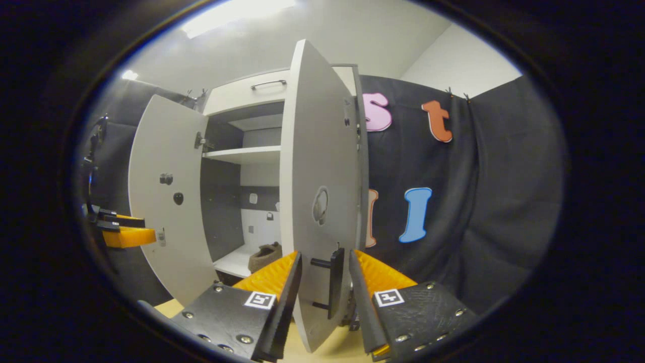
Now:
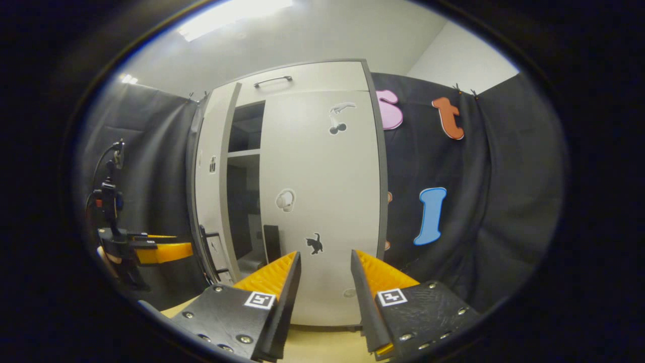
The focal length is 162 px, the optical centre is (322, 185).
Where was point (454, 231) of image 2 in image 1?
[439, 230]
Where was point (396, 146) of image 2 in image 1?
[382, 147]
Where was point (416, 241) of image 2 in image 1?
[401, 238]
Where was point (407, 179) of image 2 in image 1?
[392, 178]
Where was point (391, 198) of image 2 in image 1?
[377, 197]
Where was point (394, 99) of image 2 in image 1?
[384, 101]
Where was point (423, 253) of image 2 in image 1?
[408, 251]
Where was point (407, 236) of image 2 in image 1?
[392, 234]
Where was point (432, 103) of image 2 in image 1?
[422, 106]
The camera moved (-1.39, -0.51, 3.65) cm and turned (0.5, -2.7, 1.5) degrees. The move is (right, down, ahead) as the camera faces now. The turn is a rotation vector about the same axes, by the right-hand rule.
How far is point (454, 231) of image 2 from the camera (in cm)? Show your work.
Same point in image 1: (439, 230)
Lens distortion: too large to triangulate
Depth by eye ≈ 58.2 cm
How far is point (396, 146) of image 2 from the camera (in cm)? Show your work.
Same point in image 1: (382, 147)
Lens distortion: too large to triangulate
Depth by eye ≈ 60.9 cm
